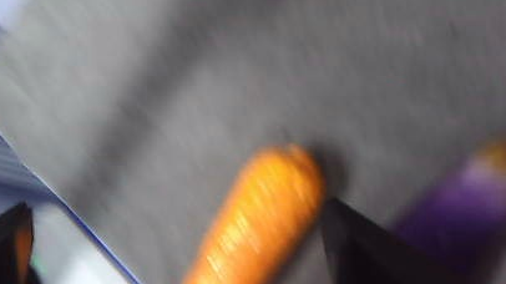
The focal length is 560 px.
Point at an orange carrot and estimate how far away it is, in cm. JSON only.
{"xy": [248, 242], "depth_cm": 32.8}
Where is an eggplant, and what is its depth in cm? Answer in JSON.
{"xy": [472, 191], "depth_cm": 28.7}
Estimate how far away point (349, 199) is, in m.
0.333
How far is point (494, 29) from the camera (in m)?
0.311
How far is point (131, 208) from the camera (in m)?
0.463
